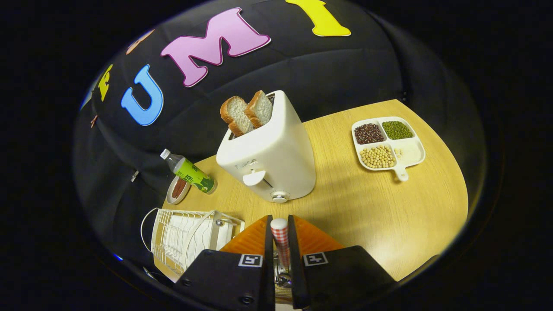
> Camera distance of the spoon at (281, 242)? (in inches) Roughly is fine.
Looks like 4 inches.
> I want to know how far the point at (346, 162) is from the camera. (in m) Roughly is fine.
0.28 meters or so.
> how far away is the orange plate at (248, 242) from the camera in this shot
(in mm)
It's roughly 89 millimeters from the lens.
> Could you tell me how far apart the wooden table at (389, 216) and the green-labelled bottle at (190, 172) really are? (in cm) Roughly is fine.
approx 46 centimeters
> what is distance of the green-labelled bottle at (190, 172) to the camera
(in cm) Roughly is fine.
Its depth is about 33 centimeters.
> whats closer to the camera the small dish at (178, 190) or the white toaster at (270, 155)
The white toaster.
